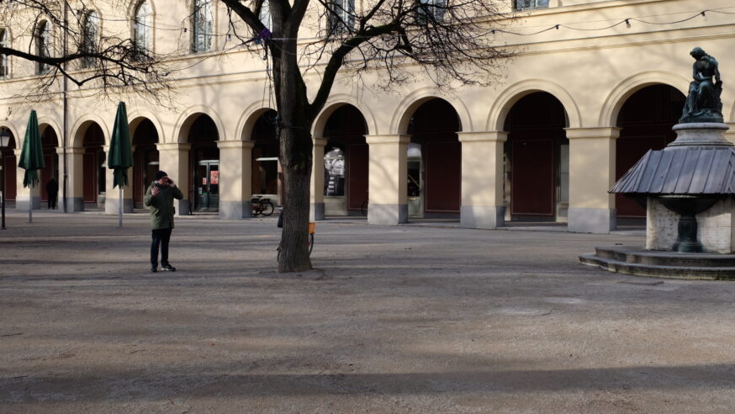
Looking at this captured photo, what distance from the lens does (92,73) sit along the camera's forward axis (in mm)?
30995

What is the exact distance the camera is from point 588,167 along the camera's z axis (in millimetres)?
20724

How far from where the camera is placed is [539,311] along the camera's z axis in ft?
26.7

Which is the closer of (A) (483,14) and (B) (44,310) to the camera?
(B) (44,310)

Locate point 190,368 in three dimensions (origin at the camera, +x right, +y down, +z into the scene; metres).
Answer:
(-1.25, 1.15, 5.72)

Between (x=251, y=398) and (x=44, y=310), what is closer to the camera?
(x=251, y=398)

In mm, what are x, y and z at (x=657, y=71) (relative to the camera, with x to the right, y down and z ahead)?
(7055, -3307, 19496)

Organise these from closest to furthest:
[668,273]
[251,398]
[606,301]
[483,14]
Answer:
1. [251,398]
2. [606,301]
3. [668,273]
4. [483,14]

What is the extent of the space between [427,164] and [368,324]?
2135 cm

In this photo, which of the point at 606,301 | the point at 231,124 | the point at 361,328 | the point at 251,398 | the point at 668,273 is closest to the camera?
the point at 251,398

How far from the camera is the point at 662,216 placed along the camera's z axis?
12187 millimetres

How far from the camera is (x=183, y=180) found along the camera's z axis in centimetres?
2893

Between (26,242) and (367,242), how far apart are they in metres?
7.23

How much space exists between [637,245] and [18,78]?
28504 mm

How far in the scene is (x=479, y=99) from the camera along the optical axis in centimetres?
2231

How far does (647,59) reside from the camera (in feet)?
64.3

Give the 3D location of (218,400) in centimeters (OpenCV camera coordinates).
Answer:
(-91, 117, 490)

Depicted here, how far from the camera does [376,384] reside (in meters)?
5.31

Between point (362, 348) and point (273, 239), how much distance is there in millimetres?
12065

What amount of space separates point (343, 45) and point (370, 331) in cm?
551

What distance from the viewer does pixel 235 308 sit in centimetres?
849

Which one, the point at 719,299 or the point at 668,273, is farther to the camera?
the point at 668,273

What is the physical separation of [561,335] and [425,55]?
282 inches
